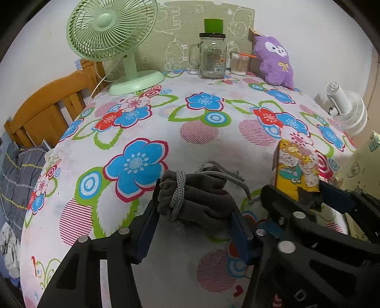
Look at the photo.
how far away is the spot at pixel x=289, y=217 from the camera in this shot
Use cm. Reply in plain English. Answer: It's roughly 7 centimetres from the lens.
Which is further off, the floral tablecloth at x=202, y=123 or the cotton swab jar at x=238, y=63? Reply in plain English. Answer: I'd go with the cotton swab jar.
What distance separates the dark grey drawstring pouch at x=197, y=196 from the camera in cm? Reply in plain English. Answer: Its depth is about 10 centimetres.
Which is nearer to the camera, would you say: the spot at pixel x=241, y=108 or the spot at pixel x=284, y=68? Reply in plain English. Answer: The spot at pixel x=241, y=108 is nearer.
